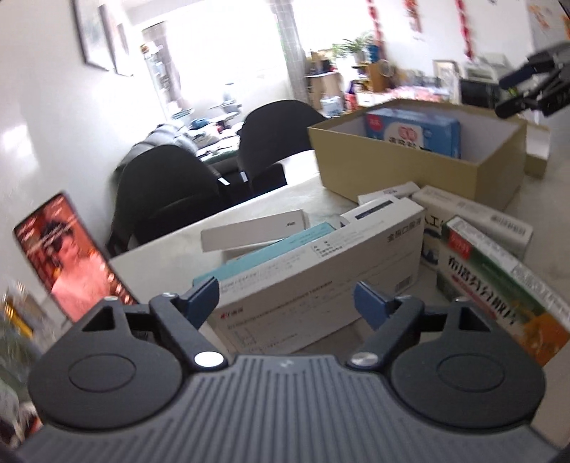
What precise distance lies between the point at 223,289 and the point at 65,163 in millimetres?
913

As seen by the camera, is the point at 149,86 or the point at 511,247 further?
the point at 149,86

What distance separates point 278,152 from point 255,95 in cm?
380.2

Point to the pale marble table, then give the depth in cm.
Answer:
(171, 249), 43.1 cm

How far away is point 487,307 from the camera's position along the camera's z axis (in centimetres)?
16.3

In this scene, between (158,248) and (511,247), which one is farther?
(158,248)

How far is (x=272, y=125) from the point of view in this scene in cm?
105.4

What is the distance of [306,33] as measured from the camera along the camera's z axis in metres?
3.99

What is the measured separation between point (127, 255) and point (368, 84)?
3.40 metres

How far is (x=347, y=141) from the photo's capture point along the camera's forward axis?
1.134 ft

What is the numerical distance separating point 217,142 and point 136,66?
1.37 metres

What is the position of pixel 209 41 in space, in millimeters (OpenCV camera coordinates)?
(-1318, -3031, 3618)

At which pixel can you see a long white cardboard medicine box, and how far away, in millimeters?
(321, 271), 184 millimeters

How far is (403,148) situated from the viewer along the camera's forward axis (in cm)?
26.1

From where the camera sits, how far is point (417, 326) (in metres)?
0.08

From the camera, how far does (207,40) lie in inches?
141.74

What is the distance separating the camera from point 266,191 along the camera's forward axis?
1.17 m

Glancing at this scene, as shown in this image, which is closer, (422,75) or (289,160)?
(289,160)

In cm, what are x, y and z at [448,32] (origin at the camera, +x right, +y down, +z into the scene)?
(155.2, -180.1, 170.6)
